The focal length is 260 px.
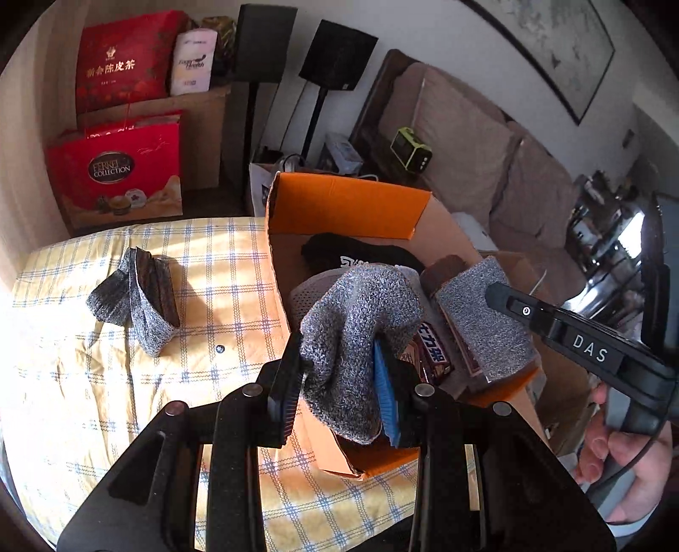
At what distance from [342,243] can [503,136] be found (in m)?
1.039

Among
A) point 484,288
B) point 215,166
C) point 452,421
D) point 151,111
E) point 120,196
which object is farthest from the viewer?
point 215,166

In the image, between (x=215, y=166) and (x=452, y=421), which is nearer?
(x=452, y=421)

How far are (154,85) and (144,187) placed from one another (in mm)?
226

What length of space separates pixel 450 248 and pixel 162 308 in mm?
366

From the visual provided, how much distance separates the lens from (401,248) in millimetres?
382

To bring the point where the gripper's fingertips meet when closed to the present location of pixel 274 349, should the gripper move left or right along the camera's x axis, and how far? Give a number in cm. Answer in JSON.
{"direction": "left", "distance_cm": 6.2}

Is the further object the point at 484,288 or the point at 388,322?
the point at 484,288

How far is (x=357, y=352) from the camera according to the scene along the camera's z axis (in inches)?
4.43

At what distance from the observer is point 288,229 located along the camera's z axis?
13.35 inches

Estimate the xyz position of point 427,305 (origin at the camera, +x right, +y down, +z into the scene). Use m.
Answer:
(0.114, 0.039, 0.312)

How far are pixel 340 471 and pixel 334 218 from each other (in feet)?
0.962

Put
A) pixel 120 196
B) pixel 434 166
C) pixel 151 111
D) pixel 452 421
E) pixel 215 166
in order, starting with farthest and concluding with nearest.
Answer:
1. pixel 434 166
2. pixel 215 166
3. pixel 120 196
4. pixel 151 111
5. pixel 452 421

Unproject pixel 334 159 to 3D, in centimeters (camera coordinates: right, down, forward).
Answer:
(-0.9, -41.0, 88.5)

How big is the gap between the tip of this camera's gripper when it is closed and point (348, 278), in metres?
0.033

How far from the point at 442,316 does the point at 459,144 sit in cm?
77.4

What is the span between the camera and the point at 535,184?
3.521ft

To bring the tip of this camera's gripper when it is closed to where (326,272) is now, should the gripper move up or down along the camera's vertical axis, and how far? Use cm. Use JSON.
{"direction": "up", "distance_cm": 3.6}

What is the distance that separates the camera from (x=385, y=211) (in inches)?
14.41

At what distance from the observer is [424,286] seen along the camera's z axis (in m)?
0.318

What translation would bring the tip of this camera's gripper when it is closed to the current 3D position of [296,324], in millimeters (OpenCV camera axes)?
(-39, 14, 119)

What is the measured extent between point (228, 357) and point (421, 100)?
909 millimetres

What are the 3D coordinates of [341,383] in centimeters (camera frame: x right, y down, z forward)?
(0.2, 4.9, 10.9)

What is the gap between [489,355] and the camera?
157mm

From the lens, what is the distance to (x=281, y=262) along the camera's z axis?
31.3cm

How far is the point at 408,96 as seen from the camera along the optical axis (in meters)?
0.746

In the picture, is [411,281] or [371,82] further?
[371,82]
